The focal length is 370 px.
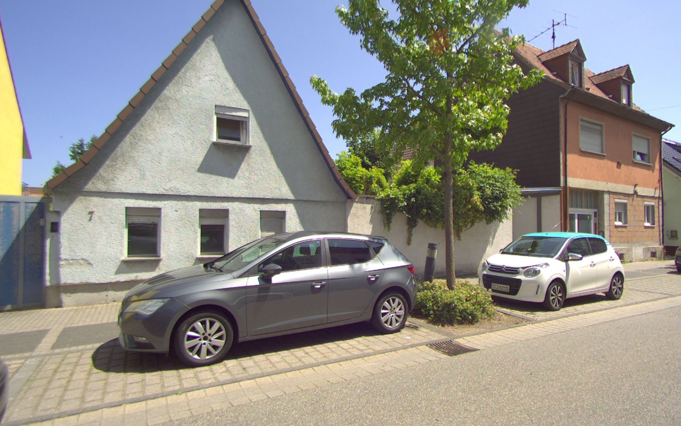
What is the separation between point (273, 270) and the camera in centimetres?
430

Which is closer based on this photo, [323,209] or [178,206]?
[178,206]

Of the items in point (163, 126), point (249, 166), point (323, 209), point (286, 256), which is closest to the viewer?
point (286, 256)

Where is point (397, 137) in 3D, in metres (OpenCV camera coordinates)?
(1.12, -1.43, 7.24)

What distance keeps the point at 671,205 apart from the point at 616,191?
7997 millimetres

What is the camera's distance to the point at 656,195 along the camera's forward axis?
19669 mm

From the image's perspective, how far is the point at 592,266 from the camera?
777 cm

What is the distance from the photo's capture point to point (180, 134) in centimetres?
799

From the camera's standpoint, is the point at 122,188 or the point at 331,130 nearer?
the point at 331,130

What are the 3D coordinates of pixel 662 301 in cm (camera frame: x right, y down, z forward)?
(670, 177, 749)

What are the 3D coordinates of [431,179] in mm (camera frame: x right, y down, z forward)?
(3131, -1104, 12515)

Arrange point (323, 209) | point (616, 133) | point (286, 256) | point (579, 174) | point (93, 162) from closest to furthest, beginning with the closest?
1. point (286, 256)
2. point (93, 162)
3. point (323, 209)
4. point (579, 174)
5. point (616, 133)

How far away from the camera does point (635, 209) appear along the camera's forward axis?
1832 centimetres

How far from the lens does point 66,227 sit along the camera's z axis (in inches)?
275

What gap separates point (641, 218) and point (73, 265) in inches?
953

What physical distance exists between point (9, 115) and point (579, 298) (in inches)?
867

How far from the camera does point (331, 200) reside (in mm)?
9760

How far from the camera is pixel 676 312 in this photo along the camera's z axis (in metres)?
6.53

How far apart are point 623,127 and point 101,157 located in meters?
21.7

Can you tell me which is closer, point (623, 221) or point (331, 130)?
point (331, 130)

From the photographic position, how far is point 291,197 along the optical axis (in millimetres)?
9214

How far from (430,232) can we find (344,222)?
3.09 metres

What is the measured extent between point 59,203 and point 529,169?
1618 cm
